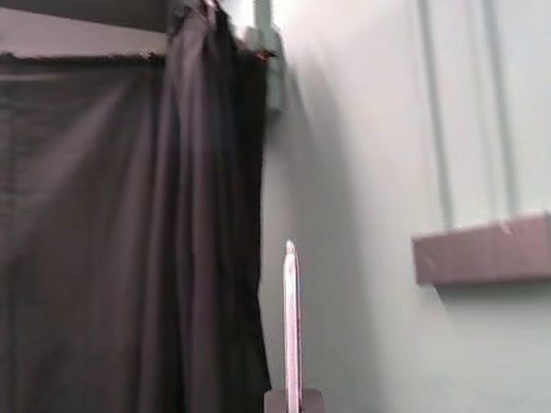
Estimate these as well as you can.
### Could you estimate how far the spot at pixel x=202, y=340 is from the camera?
99.5 cm

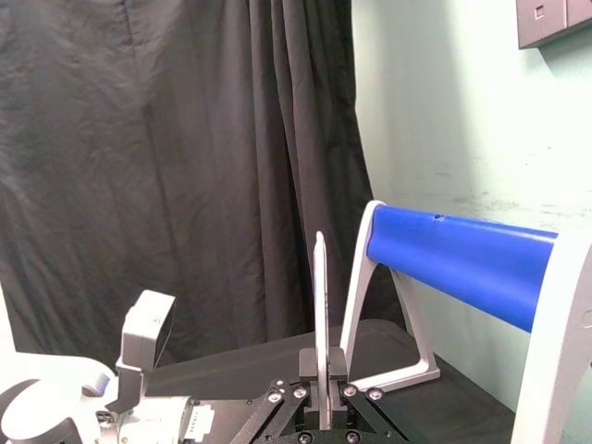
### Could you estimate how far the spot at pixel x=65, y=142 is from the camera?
118.1 cm

